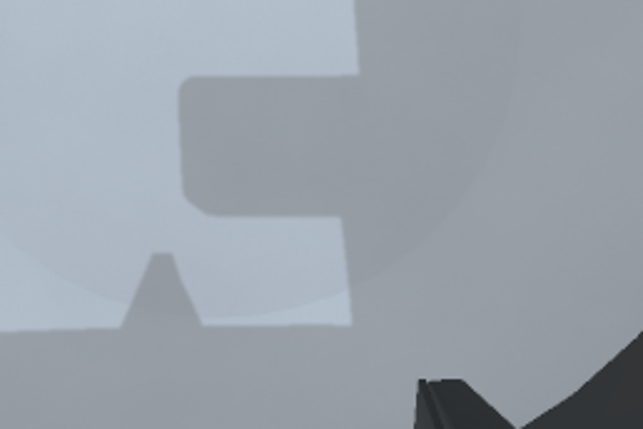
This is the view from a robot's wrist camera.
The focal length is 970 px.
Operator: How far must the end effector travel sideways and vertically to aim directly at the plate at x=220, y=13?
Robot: Slide 0.9 cm right and 0.0 cm up.
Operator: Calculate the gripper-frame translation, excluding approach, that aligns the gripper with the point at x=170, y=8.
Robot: The offset is 0.3 cm left and 0.1 cm up.
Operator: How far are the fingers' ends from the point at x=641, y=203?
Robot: It measures 17.2 cm.
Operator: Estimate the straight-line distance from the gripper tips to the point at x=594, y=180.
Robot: 16.6 cm from the fingertips.
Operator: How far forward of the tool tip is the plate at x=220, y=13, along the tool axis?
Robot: Approximately 14.0 cm.
